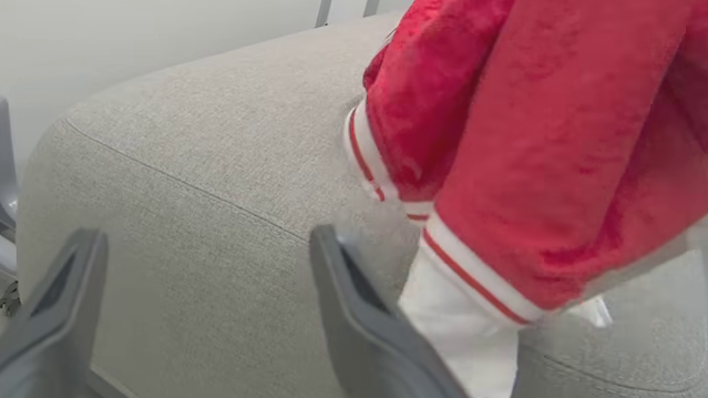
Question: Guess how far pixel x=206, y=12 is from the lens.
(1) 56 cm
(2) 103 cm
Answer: (2)

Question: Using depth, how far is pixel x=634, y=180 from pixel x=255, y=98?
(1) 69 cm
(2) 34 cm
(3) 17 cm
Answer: (2)

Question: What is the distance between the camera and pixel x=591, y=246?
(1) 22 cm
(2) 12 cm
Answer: (1)

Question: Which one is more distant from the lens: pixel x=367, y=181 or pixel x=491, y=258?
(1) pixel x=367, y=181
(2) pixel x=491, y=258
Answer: (1)

